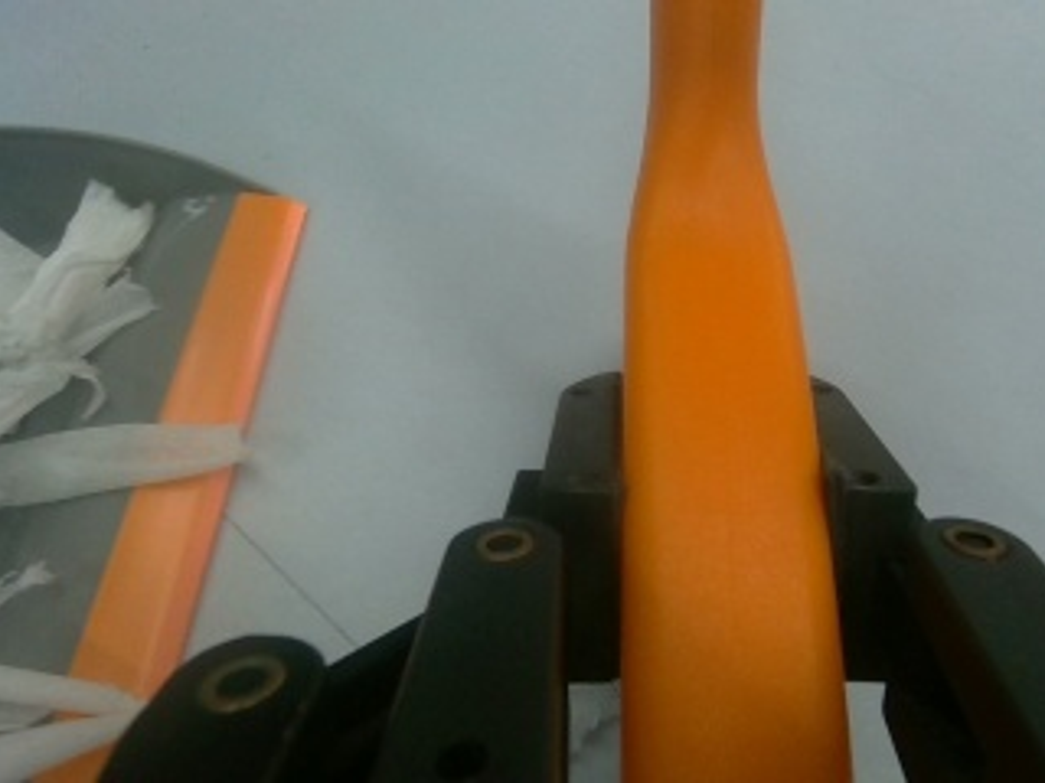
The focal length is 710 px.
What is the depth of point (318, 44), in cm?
23.5
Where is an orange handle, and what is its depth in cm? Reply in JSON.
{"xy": [733, 628], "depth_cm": 7.2}
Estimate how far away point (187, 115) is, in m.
0.219
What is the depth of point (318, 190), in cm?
20.3
